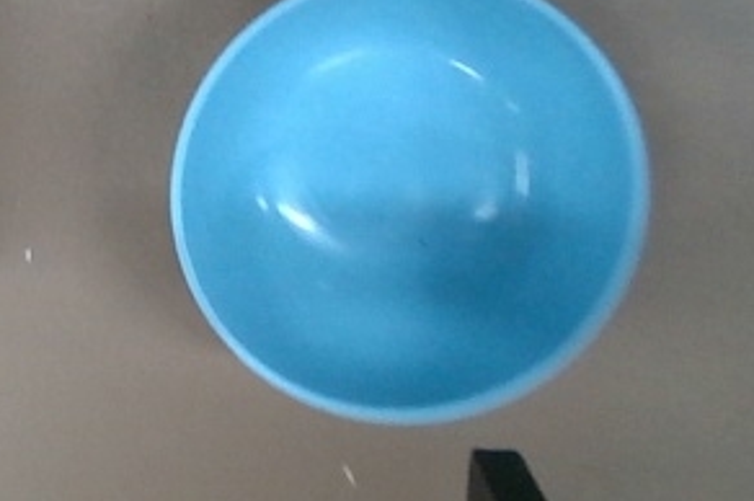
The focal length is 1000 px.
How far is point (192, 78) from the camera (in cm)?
33.5
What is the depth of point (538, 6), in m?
0.280
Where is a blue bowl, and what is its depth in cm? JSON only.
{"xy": [409, 182], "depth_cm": 32.6}
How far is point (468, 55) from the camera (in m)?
0.311
